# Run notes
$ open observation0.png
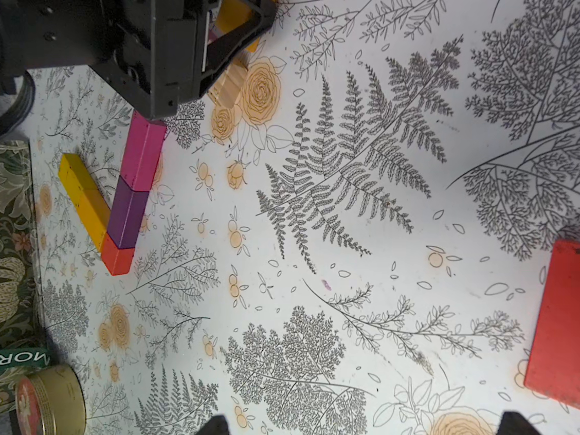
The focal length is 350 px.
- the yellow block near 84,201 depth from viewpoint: 41.2cm
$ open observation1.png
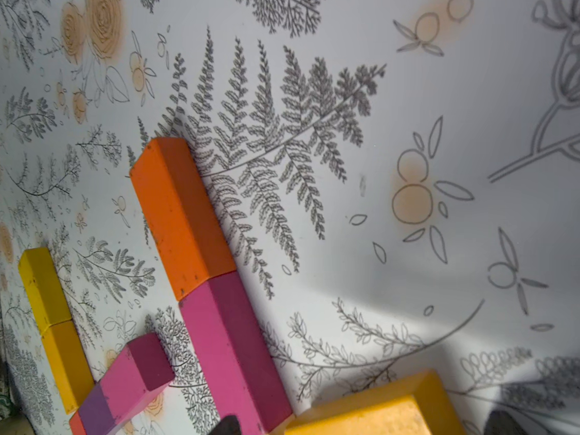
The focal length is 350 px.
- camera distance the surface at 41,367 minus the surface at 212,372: 23.9cm
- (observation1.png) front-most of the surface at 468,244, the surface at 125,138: the surface at 468,244
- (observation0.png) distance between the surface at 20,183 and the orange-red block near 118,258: 28.4cm
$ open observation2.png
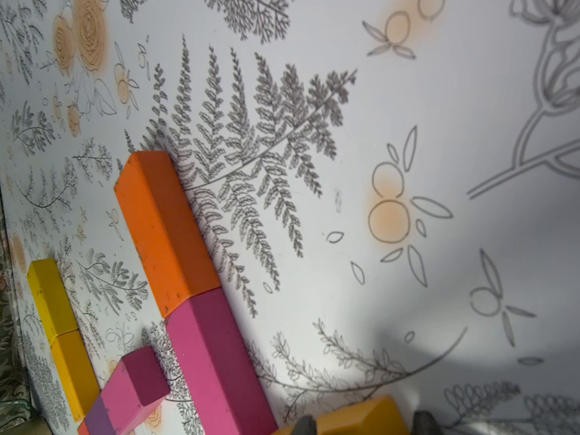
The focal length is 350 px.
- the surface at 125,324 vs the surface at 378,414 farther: the surface at 125,324
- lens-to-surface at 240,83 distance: 12.7cm
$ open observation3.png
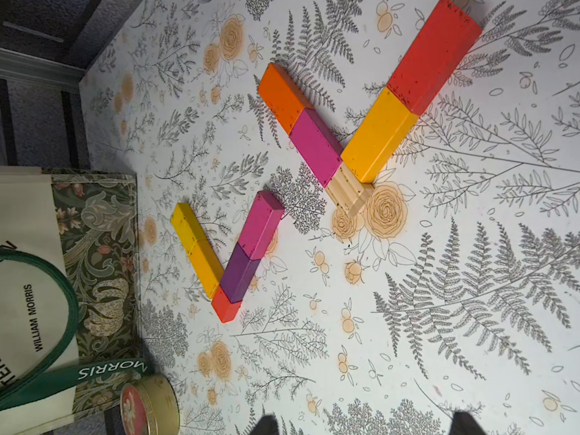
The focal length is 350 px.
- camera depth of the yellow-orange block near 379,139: 24.6cm
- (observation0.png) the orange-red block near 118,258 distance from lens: 37.2cm
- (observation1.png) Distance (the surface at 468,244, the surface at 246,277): 9.5cm
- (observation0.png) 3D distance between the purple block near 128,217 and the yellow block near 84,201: 8.7cm
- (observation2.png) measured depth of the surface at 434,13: 7.5cm
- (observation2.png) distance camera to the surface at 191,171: 15.8cm
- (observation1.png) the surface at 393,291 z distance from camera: 10.4cm
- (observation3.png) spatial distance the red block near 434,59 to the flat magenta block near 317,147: 11.1cm
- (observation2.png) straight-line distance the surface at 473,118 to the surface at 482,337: 4.7cm
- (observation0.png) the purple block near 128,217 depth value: 35.5cm
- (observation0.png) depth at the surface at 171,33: 16.7cm
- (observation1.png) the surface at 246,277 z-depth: 15.3cm
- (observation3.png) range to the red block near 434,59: 21.3cm
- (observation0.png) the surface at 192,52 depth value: 18.1cm
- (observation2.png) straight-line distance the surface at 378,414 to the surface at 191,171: 11.5cm
